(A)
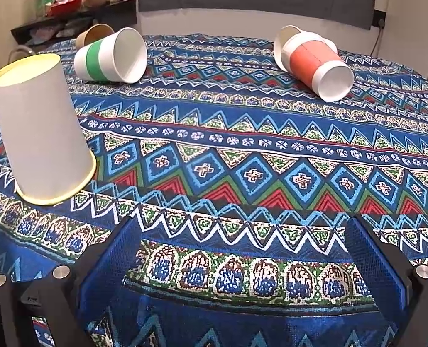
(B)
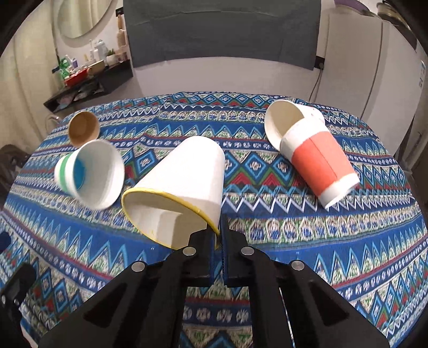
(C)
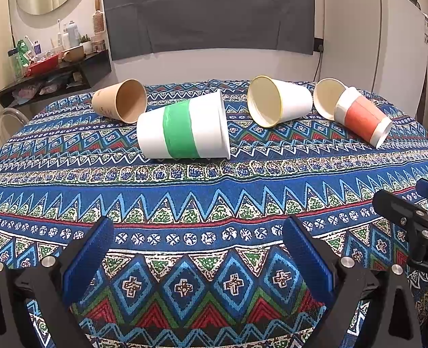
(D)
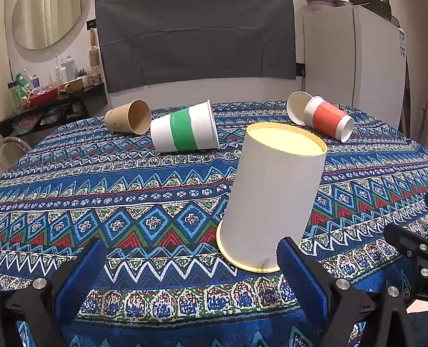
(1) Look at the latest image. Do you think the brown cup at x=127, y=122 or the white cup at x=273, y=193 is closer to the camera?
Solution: The white cup
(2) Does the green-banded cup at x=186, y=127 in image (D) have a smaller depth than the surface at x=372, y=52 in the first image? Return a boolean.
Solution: True
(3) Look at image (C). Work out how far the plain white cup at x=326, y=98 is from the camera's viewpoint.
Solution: 32.2 centimetres
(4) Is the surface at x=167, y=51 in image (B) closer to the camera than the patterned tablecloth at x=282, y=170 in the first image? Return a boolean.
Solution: False
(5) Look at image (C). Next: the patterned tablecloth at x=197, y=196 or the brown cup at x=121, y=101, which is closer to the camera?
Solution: The patterned tablecloth
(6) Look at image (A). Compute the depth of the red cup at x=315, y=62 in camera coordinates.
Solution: 26.7 centimetres
